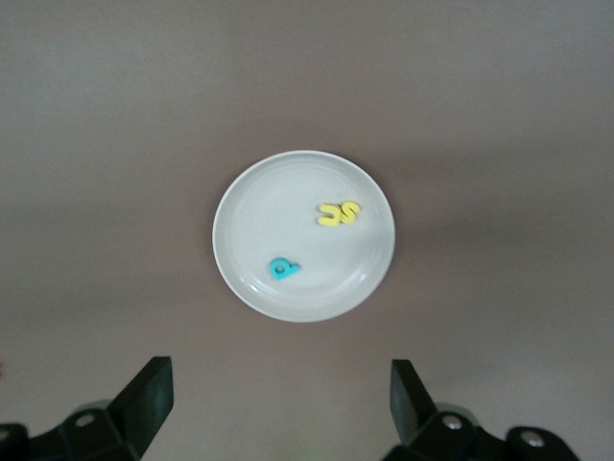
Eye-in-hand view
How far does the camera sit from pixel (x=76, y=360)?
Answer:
47.5 cm
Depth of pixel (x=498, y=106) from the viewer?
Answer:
38.4 cm
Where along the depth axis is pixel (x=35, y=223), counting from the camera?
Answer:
40.9 cm
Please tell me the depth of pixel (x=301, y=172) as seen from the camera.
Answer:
39.2 cm
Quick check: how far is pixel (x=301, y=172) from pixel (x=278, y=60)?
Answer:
11.2 cm
